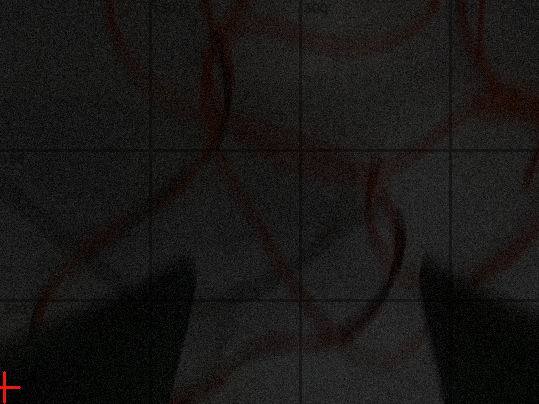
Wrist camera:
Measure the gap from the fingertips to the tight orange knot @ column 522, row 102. 4.2 in
